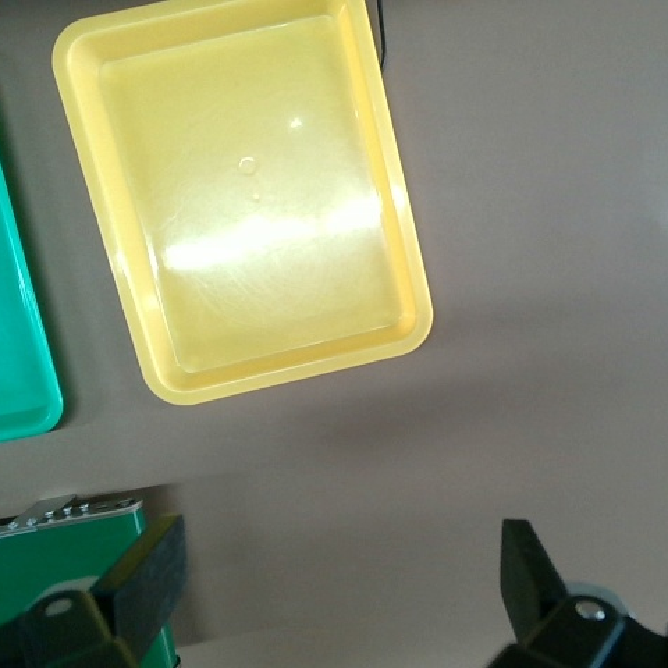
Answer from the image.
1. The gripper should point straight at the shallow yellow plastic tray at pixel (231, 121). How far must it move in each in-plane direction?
4.9 inches to the left, then 8.4 inches up
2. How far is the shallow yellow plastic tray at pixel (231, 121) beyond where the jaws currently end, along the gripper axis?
around 13.6 inches
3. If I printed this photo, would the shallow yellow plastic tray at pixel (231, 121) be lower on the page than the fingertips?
no
